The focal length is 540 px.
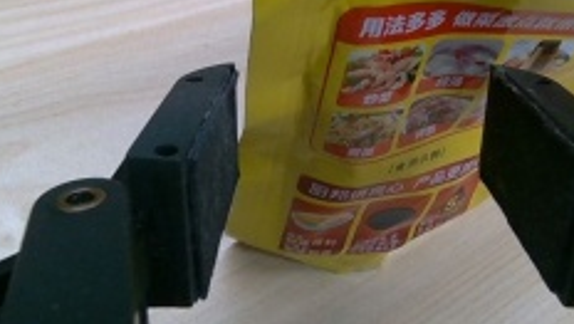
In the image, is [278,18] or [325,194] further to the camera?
[325,194]

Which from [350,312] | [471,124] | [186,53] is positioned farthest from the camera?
[186,53]

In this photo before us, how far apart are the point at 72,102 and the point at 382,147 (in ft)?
0.364

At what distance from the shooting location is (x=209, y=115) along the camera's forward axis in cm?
8.8

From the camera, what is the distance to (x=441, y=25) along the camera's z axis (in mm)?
86

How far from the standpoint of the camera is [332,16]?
3.15 inches

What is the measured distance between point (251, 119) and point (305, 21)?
1.9 cm

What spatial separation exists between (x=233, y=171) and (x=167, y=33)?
11.1 centimetres

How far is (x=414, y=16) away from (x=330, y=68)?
0.63 inches

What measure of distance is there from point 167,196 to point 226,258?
0.265ft

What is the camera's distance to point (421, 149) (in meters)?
0.106

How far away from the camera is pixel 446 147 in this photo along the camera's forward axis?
0.334ft

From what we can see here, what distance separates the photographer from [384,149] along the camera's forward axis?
0.107m

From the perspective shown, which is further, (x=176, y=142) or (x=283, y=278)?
(x=283, y=278)

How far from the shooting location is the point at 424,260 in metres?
0.164

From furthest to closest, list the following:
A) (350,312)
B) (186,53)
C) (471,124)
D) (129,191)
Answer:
(186,53) > (350,312) > (471,124) > (129,191)

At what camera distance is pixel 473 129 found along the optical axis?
0.102 m

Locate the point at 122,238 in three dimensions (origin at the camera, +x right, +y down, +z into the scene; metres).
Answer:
(-0.019, 0.009, 0.066)

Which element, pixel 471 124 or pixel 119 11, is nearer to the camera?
pixel 471 124

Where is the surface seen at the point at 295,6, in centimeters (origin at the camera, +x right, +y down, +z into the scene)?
(0.1, -2.4, 8.0)

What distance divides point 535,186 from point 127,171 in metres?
0.063

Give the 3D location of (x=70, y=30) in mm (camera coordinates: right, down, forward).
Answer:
(-75, -46, 188)

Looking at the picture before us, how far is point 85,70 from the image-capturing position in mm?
181
